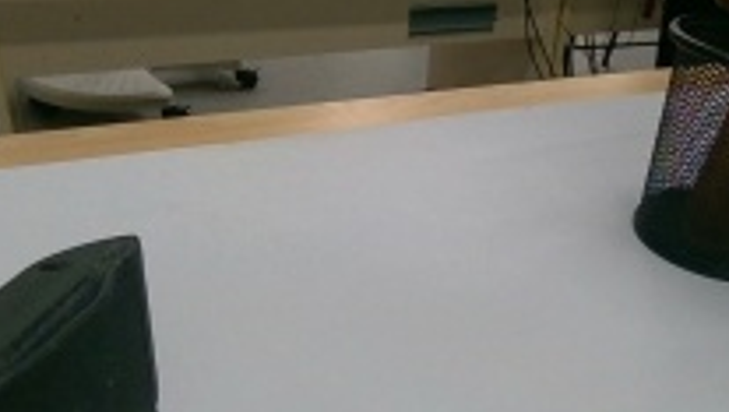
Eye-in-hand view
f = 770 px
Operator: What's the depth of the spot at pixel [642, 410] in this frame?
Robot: It's roughly 0.25 m from the lens.
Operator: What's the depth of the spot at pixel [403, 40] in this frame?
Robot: It's roughly 1.63 m from the lens.
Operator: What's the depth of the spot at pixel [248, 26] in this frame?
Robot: It's roughly 1.50 m from the lens.
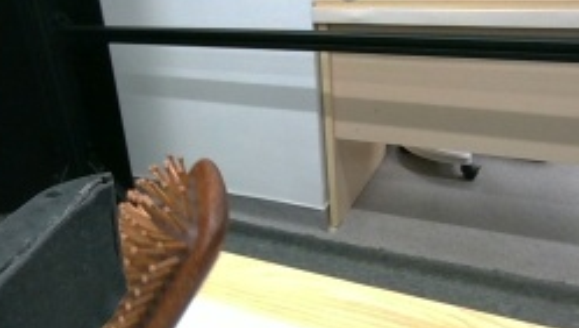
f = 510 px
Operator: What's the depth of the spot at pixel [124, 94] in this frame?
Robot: It's roughly 1.81 m from the lens.
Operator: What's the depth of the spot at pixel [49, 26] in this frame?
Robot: It's roughly 1.42 m from the lens.
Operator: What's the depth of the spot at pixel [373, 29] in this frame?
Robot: It's roughly 1.29 m from the lens.
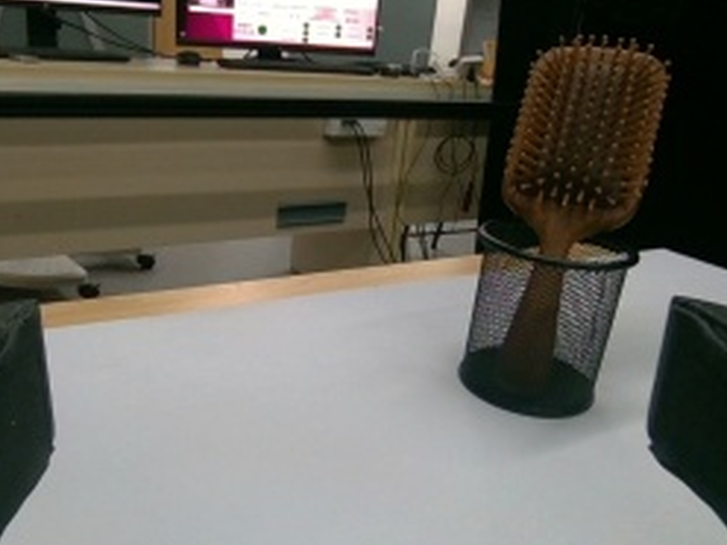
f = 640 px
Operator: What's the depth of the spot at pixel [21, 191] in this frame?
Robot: It's roughly 1.31 m from the lens.
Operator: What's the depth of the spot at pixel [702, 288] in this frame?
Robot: It's roughly 0.65 m from the lens.
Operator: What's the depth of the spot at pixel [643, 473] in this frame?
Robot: It's roughly 0.35 m from the lens.
